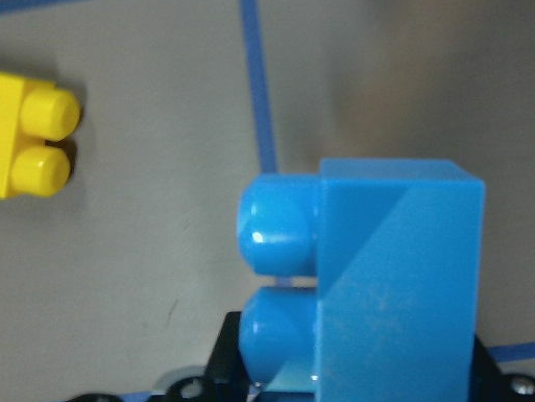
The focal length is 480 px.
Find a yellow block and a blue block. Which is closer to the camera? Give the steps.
Yellow block: pixel (21, 112), depth ≈ 25.6 cm
Blue block: pixel (387, 230), depth ≈ 11.3 cm
Depths: 11.3 < 25.6
Closer: blue block
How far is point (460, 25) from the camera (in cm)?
26.5
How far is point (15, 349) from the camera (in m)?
0.30
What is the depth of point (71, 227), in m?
0.29
